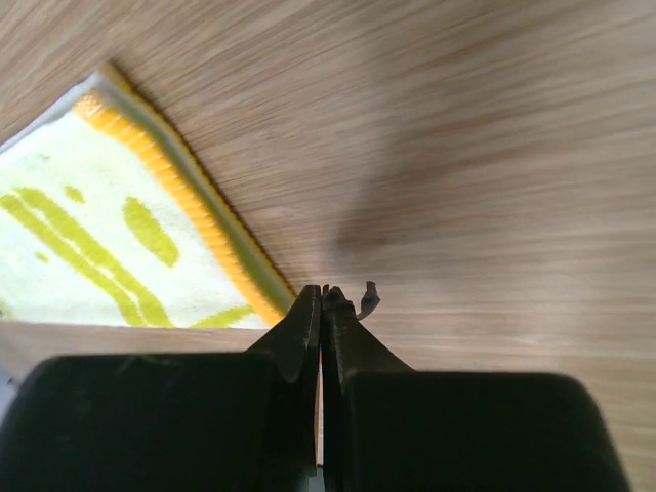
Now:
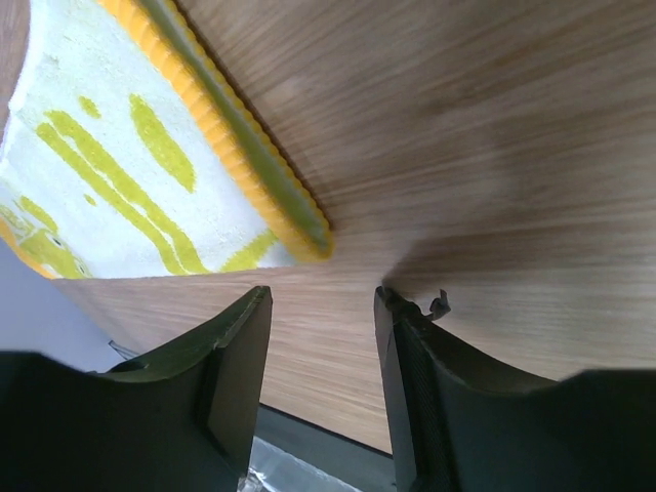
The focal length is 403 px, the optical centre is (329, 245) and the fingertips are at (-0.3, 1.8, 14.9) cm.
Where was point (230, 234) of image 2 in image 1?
[205, 301]
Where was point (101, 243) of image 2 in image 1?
[41, 292]
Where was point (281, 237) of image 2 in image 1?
[258, 310]
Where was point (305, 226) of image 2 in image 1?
[279, 302]
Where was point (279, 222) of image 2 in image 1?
[257, 302]
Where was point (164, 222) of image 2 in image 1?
[131, 285]
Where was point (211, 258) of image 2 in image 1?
[181, 317]
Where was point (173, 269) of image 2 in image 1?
[133, 321]
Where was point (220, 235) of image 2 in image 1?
[195, 300]
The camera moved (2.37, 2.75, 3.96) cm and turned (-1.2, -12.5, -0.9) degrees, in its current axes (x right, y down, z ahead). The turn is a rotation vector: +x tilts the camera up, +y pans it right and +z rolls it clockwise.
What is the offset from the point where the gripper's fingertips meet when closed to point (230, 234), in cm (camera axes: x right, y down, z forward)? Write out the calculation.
Match in image 1: (205, 301)
Lens distortion: small
Without the rotation = (205, 301) rotated by (1.2, 12.5, 0.9) degrees = (296, 289)
Shift in x = 296 - 230 = 66 px
Pixels from centre = 296 - 329 = -33 px
Depth = (focal length × move right - pixels from centre × move ahead) / shift = (403 × 2.37 - (-33) × 3.96) / 66 = (955.11 - (-130.68)) / 66 = 1085.79 / 66 = 16.5 cm
Right of the camera = (x - centre x) × depth / focal length = (230 - 329) × 16.5 / 403 = -4.1 cm
Down from the camera = (y - centre y) × depth / focal length = (234 - 245) × 16.5 / 403 = -0.5 cm
From the fingertips = (right, down, depth) - fingertips = (-4.1, -0.5, 16.5) - (-0.3, 1.8, 14.9) = (-3.8, -2.3, 1.6) cm
Between the fingers? no
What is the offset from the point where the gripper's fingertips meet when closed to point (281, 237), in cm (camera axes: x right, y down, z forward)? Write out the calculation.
Match in image 1: (258, 310)
Lens distortion: small
Without the rotation = (258, 310) rotated by (1.2, 12.5, 0.9) degrees = (346, 300)
Shift in x = 346 - 281 = 65 px
Pixels from centre = 346 - 329 = 17 px
Depth = (focal length × move right - pixels from centre × move ahead) / shift = (403 × 2.37 - 17 × 3.96) / 65 = (955.11 - 67.32) / 65 = 887.79 / 65 = 13.7 cm
Right of the camera = (x - centre x) × depth / focal length = (281 - 329) × 13.7 / 403 = -1.6 cm
Down from the camera = (y - centre y) × depth / focal length = (237 - 245) × 13.7 / 403 = -0.3 cm
From the fingertips = (right, down, depth) - fingertips = (-1.6, -0.3, 13.7) - (-0.3, 1.8, 14.9) = (-1.3, -2.1, -1.2) cm
Between the fingers? no
